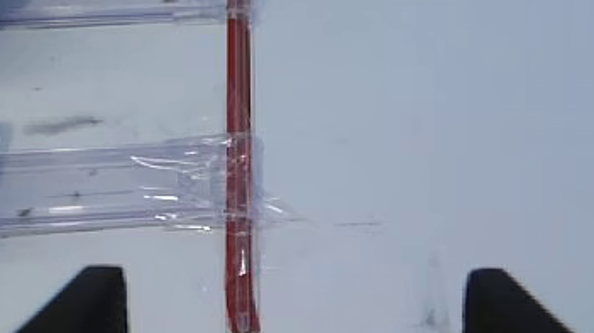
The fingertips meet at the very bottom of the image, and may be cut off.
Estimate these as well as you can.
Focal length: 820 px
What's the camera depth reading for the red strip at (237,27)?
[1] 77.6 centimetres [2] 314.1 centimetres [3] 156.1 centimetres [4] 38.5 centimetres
4
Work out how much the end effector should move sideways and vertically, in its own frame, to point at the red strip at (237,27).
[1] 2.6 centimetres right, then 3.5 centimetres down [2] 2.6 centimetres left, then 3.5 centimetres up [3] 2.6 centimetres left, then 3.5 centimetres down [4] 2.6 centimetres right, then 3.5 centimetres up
3
